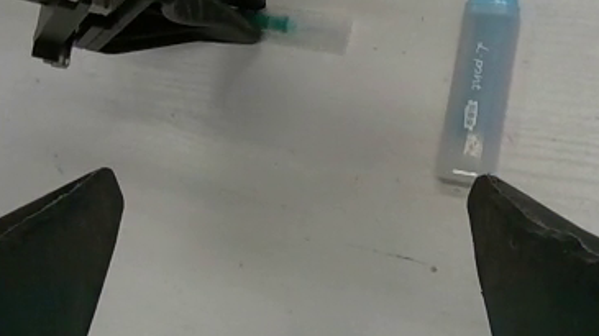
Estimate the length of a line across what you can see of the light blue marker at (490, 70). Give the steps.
True span ≈ 2.5 cm
Endpoints: (455, 64), (513, 74)
Span in the image = √((513 − 455)² + (74 − 64)²) = 59 px
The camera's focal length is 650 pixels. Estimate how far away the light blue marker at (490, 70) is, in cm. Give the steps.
Depth = focal length × true span / span in the image = 650 × 2.5 / 59 = 27.5 cm
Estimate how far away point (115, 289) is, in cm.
32.3
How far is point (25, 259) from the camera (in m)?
0.102
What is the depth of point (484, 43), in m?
0.273
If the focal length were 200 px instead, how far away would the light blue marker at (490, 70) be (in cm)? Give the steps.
Depth = focal length × true span / span in the image = 200 × 2.5 / 59 = 8.5 cm
